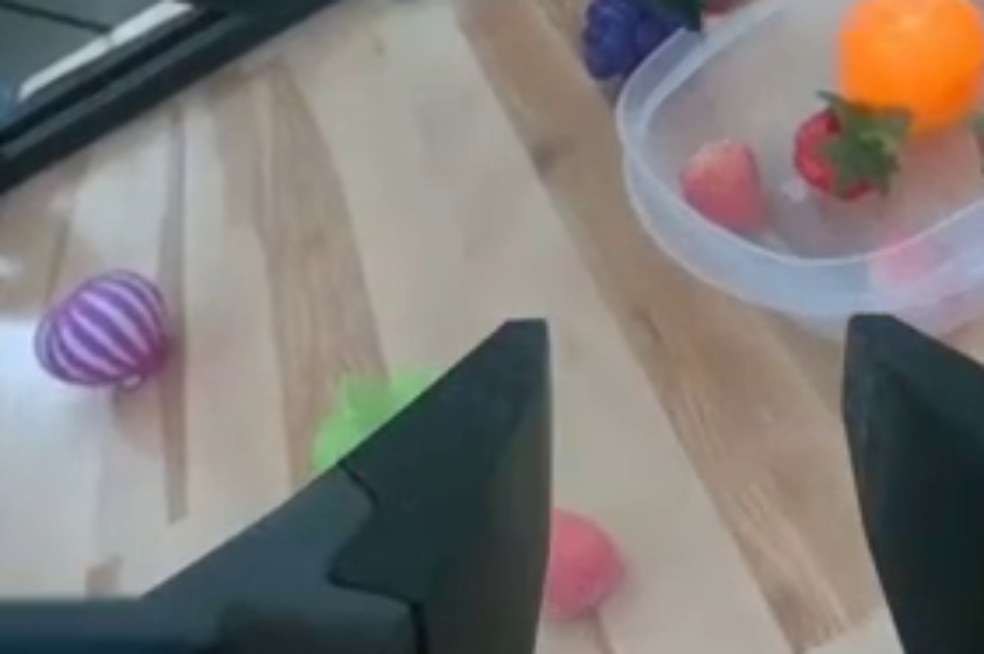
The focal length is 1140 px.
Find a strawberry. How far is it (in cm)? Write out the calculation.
Position in the image: (849, 138)
Endpoints: (796, 137), (897, 162)
Apparent span = √((897 − 796)² + (162 − 137)²) = 104 px
Real span ≈ 3.6 cm
Depth = focal length × real span ÷ apparent span = 1140 × 3.6 ÷ 104 = 39.5 cm
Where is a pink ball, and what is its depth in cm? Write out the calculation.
Position in the image: (103, 333)
Endpoints: (40, 330), (169, 330)
Apparent span = 169 − 40 = 129 px
Real span ≈ 5.3 cm
Depth = focal length × real span ÷ apparent span = 1140 × 5.3 ÷ 129 = 46.8 cm
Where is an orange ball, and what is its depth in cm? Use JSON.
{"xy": [912, 36], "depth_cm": 38.8}
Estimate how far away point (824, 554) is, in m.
0.310
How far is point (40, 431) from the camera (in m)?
0.514
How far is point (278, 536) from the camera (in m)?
0.065
